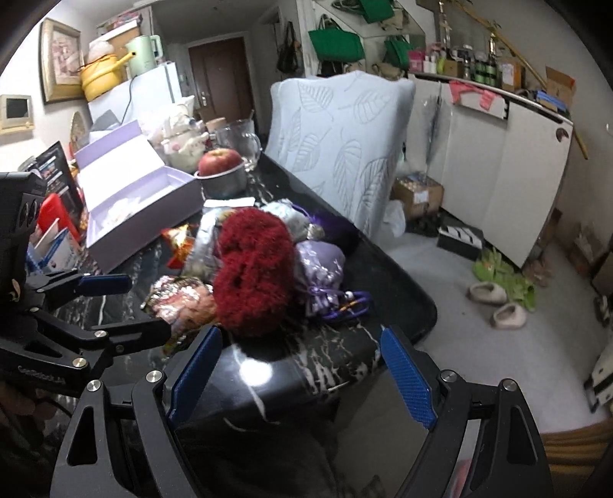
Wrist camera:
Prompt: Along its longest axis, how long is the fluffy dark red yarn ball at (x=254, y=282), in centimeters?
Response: Roughly 9.8 cm at its longest.

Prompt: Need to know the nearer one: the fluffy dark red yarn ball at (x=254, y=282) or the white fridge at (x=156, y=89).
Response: It's the fluffy dark red yarn ball.

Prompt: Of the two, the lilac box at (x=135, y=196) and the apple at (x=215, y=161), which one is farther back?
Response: the lilac box

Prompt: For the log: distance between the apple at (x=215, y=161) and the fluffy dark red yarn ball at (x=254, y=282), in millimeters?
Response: They're about 275 mm apart.

